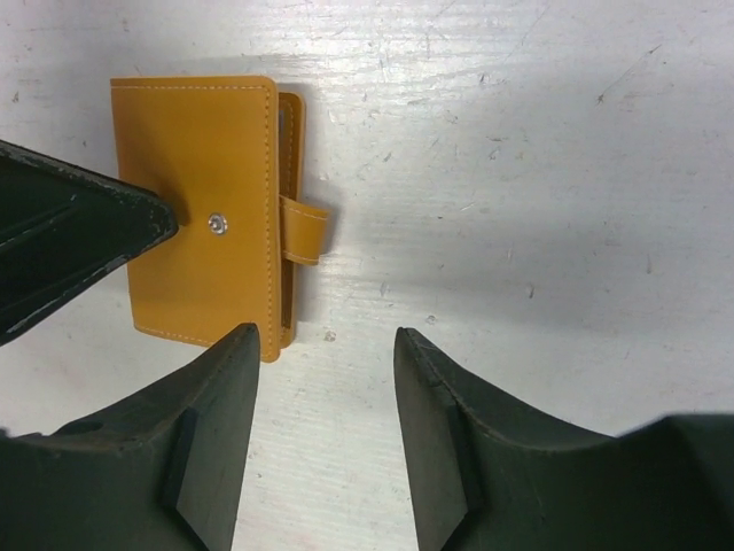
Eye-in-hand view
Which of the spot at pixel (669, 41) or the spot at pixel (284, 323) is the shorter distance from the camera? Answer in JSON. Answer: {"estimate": "spot at pixel (669, 41)"}
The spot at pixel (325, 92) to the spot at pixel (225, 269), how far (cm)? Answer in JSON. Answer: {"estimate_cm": 7.6}
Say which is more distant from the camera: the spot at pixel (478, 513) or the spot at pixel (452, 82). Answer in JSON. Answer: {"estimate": "spot at pixel (452, 82)"}
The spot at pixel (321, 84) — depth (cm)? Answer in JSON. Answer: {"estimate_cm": 17.9}
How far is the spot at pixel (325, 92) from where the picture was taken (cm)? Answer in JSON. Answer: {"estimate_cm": 18.0}
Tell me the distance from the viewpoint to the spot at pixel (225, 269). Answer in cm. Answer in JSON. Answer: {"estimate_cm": 18.9}
